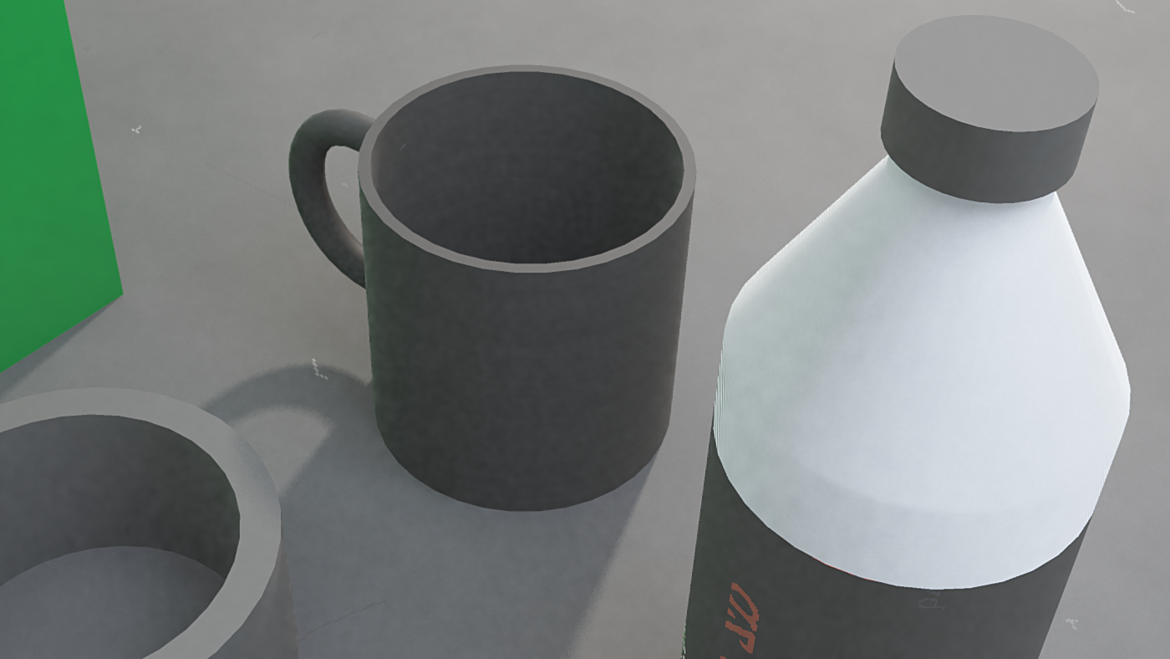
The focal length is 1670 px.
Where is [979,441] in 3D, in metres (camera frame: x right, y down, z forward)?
(0.061, 0.017, 0.259)

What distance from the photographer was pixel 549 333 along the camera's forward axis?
1.287 feet

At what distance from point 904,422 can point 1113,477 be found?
0.22 metres

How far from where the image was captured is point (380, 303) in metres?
0.41

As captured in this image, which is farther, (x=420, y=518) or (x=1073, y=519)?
(x=420, y=518)

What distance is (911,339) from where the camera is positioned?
10.10 inches

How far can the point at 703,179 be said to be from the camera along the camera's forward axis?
1.774ft

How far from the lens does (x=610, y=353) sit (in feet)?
1.33

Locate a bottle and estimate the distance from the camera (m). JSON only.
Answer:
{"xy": [918, 381], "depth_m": 0.257}

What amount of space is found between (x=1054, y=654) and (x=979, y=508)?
0.541 feet

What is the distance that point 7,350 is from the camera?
463 mm

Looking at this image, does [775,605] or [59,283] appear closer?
[775,605]

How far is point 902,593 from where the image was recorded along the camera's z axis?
0.906 feet

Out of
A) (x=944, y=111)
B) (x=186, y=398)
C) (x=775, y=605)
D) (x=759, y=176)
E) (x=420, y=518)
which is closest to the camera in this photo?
(x=944, y=111)

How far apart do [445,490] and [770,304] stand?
180 millimetres

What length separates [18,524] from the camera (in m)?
0.41

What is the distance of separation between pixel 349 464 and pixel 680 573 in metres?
0.09

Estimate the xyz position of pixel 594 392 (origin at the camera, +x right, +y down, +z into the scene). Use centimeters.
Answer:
(0.2, 1.6, 41.1)
